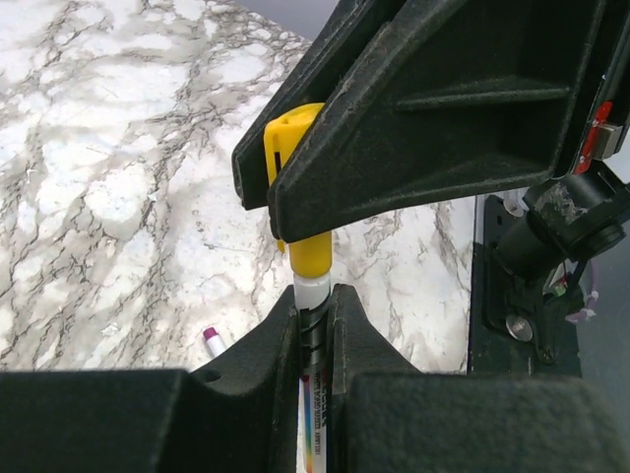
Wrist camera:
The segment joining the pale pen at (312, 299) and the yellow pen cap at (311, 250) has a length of 1.5 cm.
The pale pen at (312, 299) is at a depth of 11.4 cm.
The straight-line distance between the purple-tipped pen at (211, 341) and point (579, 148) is 26.2 cm.
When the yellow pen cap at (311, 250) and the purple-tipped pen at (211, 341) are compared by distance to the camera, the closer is the yellow pen cap.
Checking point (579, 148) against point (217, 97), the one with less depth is point (579, 148).
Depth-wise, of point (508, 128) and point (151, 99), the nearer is point (508, 128).
